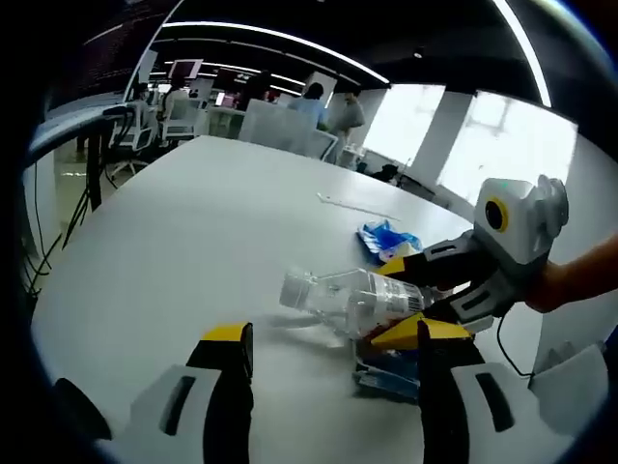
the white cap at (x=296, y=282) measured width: 1.9 centimetres
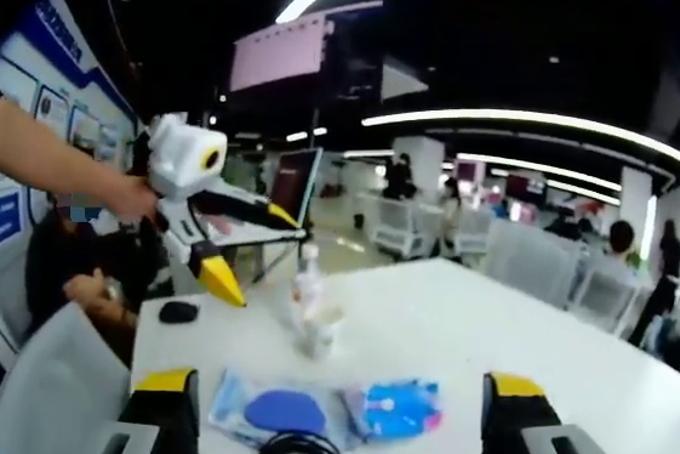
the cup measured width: 5.8 centimetres
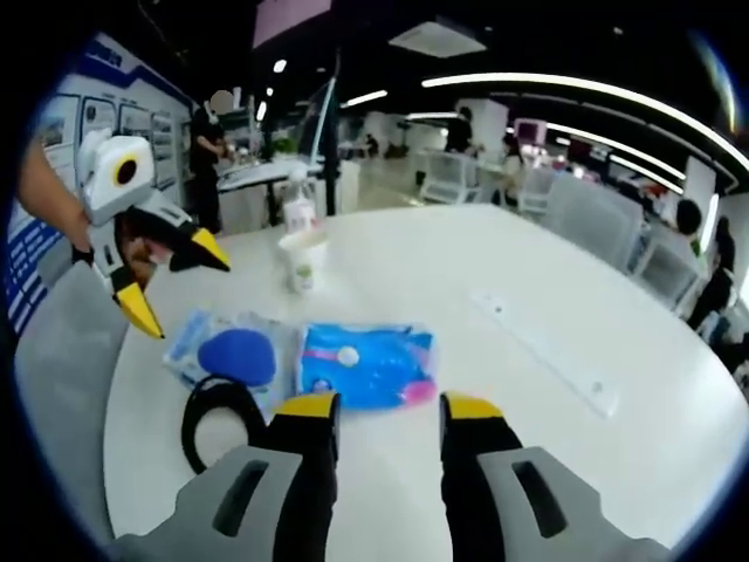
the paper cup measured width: 5.5 centimetres
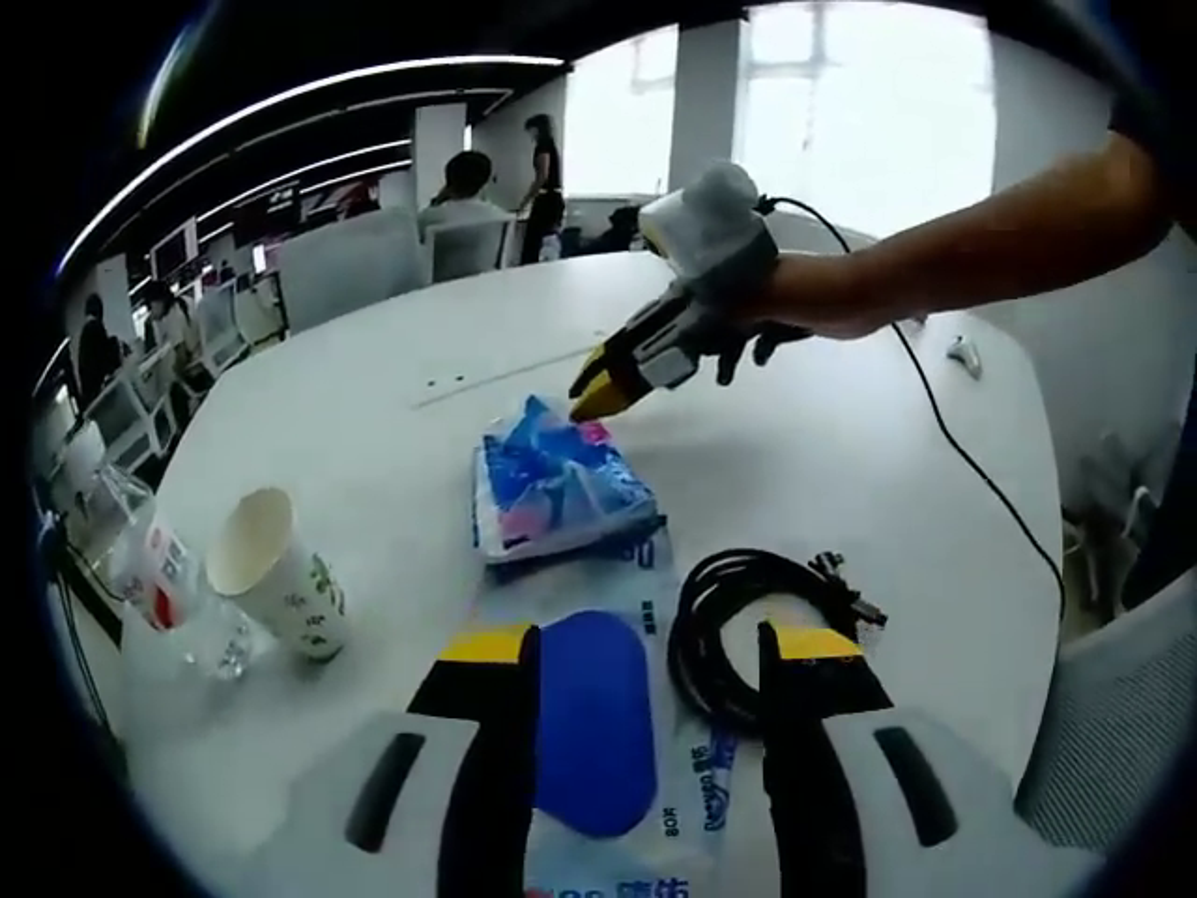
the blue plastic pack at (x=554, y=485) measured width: 10.0 centimetres
